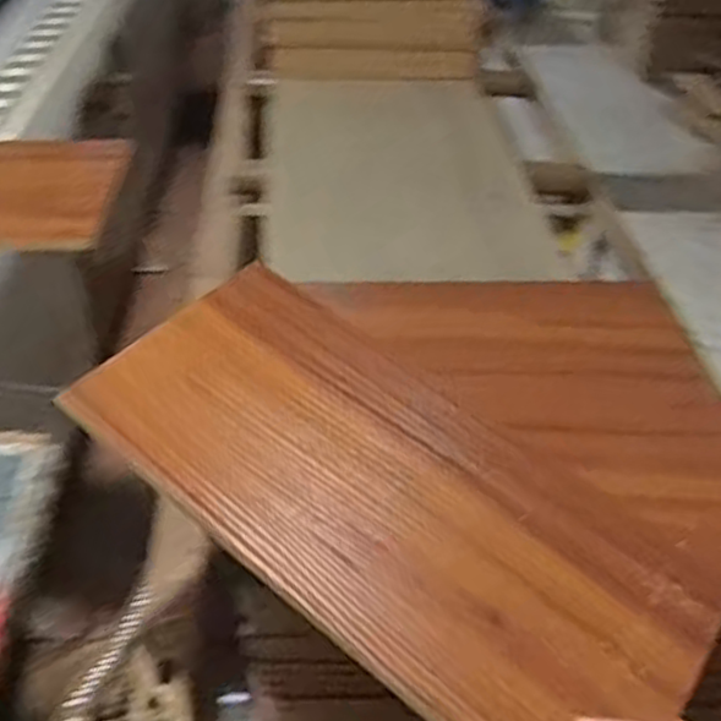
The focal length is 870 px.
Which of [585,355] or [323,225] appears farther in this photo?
[323,225]

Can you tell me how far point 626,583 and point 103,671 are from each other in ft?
1.351

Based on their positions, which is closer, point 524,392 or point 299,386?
point 299,386

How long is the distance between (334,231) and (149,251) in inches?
48.57

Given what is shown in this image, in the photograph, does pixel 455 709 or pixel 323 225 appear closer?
pixel 455 709

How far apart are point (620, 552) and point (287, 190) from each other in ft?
3.018

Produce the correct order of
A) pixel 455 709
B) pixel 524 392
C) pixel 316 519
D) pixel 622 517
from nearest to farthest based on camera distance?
1. pixel 455 709
2. pixel 316 519
3. pixel 622 517
4. pixel 524 392

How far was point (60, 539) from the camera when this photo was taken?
1424mm

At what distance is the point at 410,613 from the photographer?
1.590ft

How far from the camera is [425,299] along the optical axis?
32.54 inches

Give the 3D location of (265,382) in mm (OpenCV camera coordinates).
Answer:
(-64, 14, 577)

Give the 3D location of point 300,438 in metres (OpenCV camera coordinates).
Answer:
(-0.039, 0.049, 0.550)

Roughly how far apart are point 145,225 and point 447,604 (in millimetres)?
2110

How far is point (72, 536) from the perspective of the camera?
56.18 inches

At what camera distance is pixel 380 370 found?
0.599 m

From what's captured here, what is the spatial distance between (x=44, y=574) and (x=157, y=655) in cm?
74.0

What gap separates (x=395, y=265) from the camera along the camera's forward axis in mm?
1254

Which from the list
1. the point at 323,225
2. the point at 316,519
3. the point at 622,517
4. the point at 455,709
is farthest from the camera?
the point at 323,225

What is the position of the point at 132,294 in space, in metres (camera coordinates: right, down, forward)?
(-0.596, -0.174, 2.220)

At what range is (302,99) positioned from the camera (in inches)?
54.70

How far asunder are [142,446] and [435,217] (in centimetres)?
76.8

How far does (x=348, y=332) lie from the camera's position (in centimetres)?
62.5

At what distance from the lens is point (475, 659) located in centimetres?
47.8
